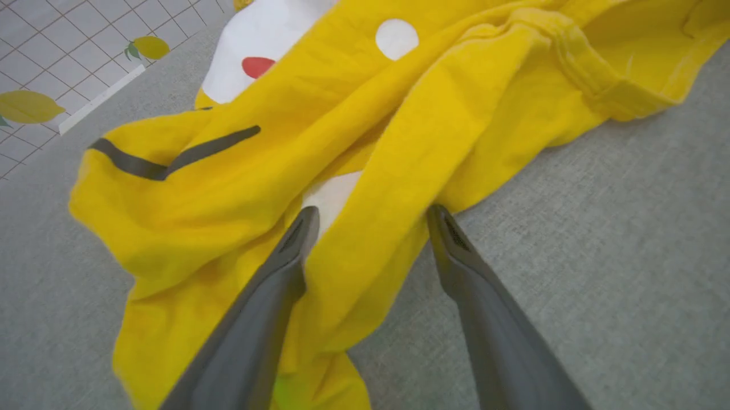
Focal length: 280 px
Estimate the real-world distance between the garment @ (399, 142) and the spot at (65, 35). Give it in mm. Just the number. 733
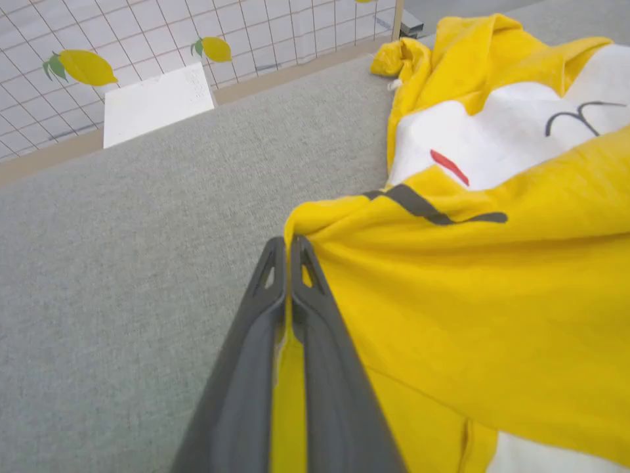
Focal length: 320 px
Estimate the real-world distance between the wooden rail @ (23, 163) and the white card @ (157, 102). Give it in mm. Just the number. 387
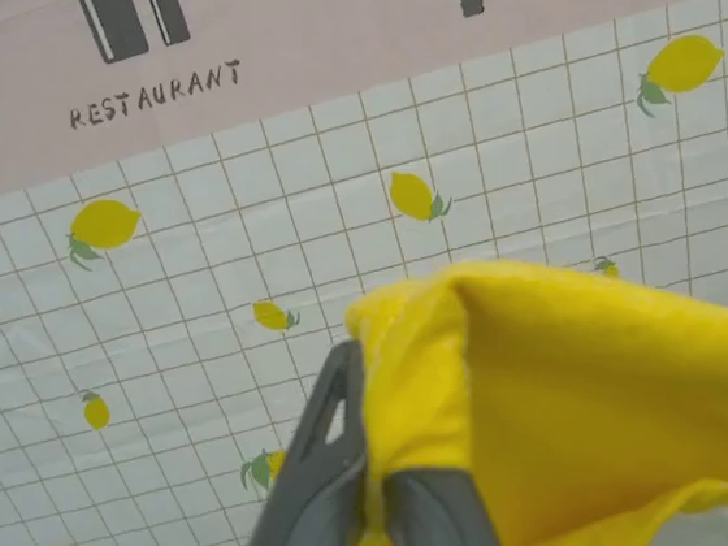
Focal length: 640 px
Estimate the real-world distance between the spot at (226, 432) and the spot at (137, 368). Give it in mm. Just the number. 124
